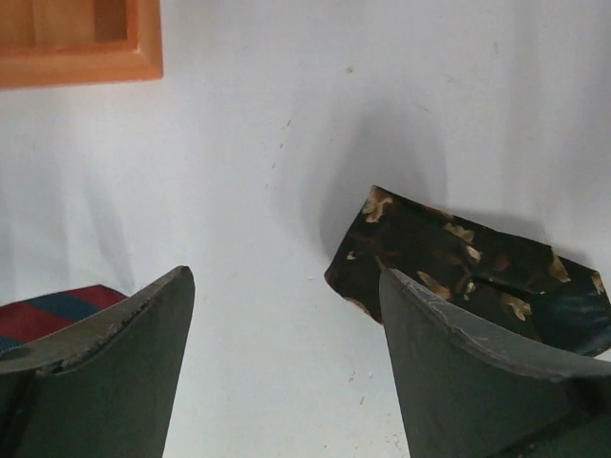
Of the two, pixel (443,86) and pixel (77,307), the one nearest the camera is pixel (77,307).
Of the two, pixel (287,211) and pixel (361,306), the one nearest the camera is pixel (361,306).
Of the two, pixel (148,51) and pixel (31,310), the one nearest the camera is pixel (31,310).
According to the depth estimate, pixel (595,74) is 30 cm from the camera.
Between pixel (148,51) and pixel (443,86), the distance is 20 cm.
